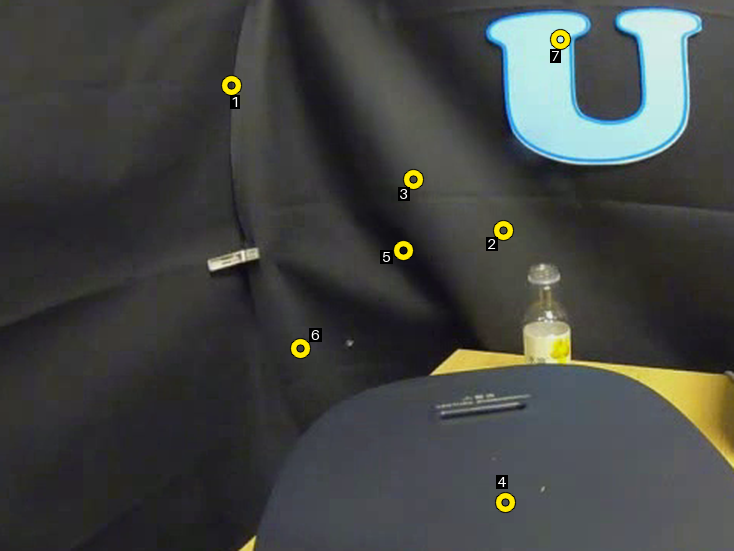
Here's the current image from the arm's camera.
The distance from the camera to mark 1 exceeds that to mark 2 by 15.4 cm.
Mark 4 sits 16.5 cm from the camera.
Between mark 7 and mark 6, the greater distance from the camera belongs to mark 6.
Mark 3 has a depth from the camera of 80.9 cm.
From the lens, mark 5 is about 85.2 cm away.
